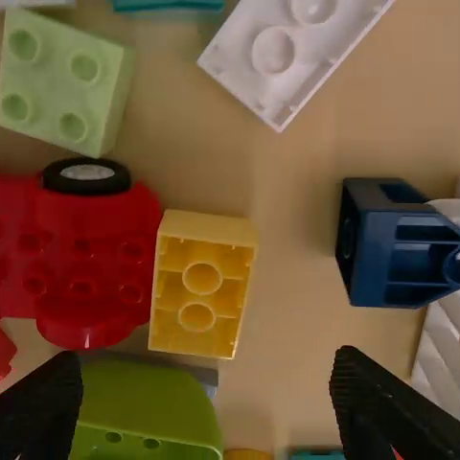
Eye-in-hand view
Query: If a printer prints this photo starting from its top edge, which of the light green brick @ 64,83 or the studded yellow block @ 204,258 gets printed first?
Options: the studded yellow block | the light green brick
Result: the light green brick
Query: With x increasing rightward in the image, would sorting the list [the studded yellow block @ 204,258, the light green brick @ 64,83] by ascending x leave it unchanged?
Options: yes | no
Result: no
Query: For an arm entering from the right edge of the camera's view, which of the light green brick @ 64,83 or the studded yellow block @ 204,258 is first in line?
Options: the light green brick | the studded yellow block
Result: the studded yellow block
